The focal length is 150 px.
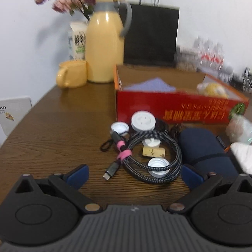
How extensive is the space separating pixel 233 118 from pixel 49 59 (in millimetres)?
844

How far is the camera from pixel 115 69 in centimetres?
35.2

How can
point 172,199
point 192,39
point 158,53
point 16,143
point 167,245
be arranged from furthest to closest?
point 192,39 > point 158,53 > point 16,143 > point 172,199 > point 167,245

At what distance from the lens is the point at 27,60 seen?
0.641 meters

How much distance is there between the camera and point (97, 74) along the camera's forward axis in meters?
0.466

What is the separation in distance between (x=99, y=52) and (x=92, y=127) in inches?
11.33

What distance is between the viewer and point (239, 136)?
0.199m

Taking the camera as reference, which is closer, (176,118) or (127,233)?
(127,233)

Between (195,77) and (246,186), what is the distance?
1.555ft

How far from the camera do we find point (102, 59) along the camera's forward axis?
439mm

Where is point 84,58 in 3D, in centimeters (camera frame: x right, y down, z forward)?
(-16.6, -26.6, 51.0)

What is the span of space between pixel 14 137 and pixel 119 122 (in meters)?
0.226

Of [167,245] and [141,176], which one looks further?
[141,176]

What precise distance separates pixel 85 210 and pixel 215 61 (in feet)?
2.737

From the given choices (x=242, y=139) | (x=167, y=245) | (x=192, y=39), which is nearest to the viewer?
(x=167, y=245)

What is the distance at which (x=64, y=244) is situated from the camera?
1.35 inches

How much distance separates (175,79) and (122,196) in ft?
1.377

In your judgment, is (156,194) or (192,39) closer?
(156,194)

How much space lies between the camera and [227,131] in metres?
0.233

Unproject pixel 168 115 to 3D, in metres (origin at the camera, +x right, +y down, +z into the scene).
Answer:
(0.082, -0.020, 0.267)

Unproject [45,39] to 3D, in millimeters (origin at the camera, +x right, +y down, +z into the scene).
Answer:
(-444, -466, 587)

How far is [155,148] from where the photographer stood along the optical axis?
0.662 ft

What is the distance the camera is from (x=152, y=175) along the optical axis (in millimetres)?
181
